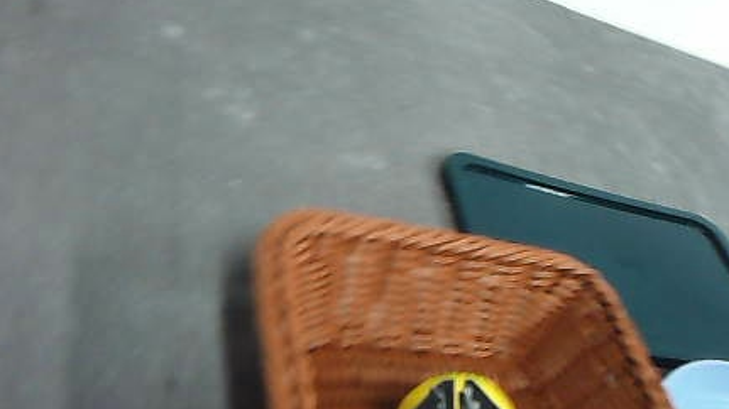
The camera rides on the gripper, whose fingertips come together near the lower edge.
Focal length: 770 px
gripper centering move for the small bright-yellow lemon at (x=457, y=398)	0.000 m to the right and 0.004 m up.
